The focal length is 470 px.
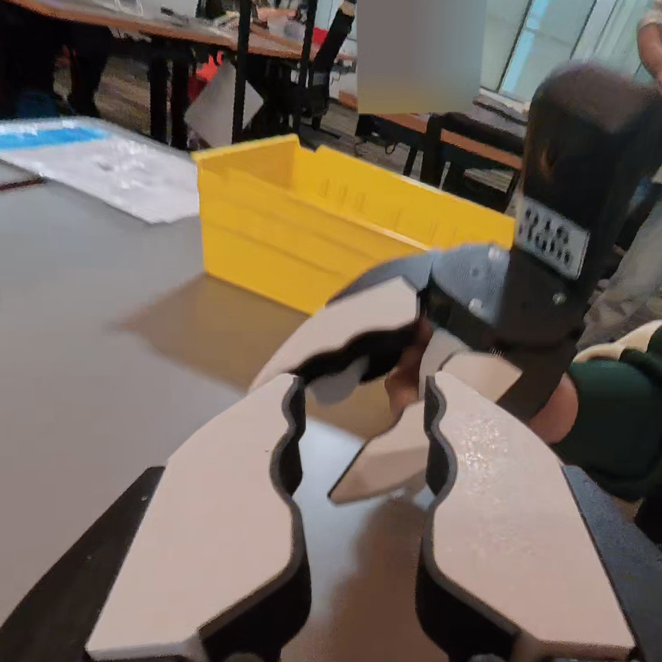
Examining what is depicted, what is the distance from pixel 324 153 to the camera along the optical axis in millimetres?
602

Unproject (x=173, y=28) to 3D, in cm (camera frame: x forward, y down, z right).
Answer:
(256.5, -134.0, -70.3)

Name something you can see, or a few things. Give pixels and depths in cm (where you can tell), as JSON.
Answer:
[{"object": "clear bag", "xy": [83, 157]}, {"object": "yellow bin", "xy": [327, 230], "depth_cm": 41.5}]

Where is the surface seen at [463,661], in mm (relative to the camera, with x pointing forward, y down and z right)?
(64, 51, 20)

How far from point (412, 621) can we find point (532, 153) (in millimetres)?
220

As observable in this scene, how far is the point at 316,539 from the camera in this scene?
24.8 cm

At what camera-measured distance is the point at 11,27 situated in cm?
238.2

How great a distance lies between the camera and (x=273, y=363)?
0.19 meters

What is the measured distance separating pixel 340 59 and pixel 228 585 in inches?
194.19

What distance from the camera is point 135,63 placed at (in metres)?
5.21

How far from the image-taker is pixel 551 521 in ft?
0.24

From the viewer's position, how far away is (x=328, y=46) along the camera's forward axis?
362.3 centimetres

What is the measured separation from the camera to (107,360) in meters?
0.34

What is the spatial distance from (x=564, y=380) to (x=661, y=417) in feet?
0.37
